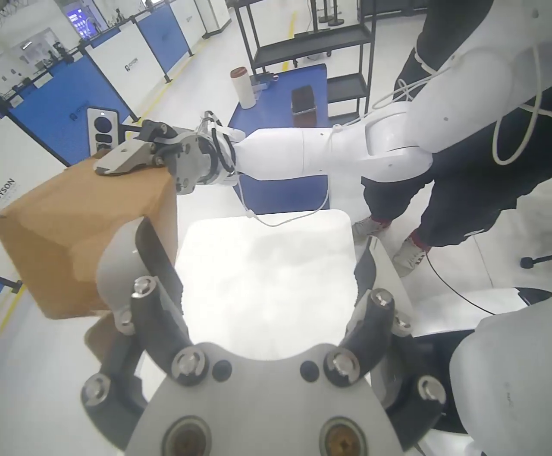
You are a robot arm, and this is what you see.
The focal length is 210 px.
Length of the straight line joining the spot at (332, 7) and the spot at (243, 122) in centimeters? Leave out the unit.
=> 472.2
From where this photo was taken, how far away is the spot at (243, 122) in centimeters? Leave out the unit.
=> 88.4
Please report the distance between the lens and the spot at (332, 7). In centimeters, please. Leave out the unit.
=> 355.6
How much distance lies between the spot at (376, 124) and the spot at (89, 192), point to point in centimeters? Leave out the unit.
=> 36.0
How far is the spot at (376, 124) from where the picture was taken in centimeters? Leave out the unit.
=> 30.8
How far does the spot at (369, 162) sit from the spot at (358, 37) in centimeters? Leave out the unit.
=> 150.0
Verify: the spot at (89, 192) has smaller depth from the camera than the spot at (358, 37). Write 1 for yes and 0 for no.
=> 1
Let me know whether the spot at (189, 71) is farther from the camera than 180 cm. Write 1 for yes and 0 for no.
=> 1
